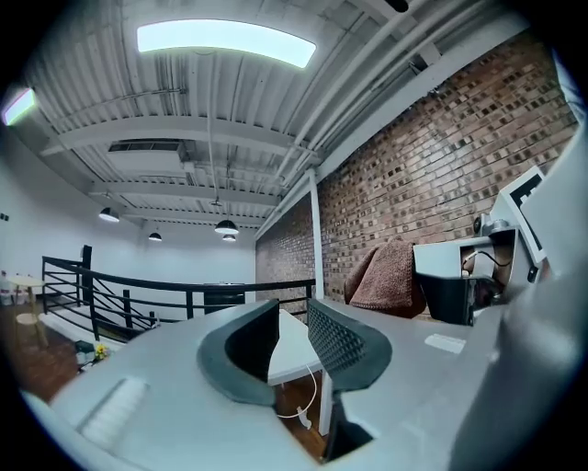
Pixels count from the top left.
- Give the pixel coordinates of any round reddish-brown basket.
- I can't tell, because I don't see any round reddish-brown basket.
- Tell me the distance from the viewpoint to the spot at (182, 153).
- Roughly 5.3 ft
